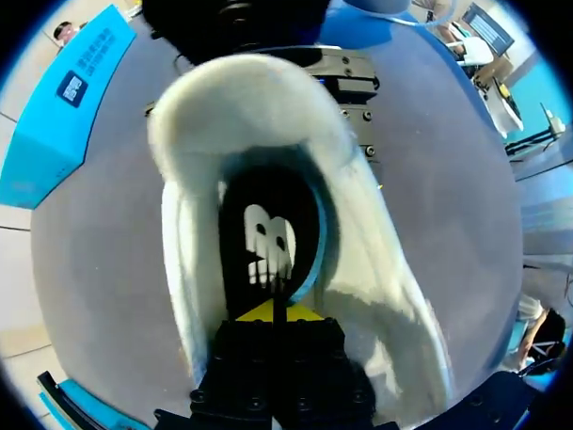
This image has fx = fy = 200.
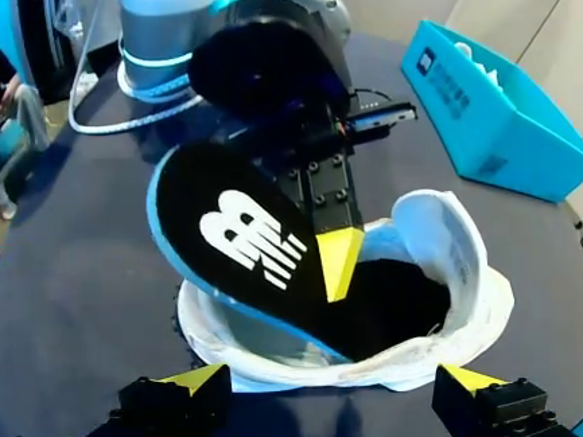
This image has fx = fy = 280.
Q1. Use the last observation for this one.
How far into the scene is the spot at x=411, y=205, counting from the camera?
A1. ~5.3 inches

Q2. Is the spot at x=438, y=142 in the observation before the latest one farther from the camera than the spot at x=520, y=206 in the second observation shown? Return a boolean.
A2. false

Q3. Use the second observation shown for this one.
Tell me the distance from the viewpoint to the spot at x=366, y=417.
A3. ~7.2 inches

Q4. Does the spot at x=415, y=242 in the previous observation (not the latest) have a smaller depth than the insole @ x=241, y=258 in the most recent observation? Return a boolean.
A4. false

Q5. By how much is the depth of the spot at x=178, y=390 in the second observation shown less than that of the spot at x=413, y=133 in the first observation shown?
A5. 3.4 inches

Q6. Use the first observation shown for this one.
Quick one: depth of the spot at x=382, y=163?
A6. ~6.0 inches

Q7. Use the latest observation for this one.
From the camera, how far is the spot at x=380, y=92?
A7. ~18.1 inches

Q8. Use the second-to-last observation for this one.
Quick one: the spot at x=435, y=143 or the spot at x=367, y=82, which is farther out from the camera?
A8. the spot at x=435, y=143

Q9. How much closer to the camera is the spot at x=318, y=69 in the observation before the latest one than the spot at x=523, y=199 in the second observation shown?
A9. 11.6 inches

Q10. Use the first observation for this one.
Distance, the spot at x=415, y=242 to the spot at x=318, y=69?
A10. ~5.8 inches

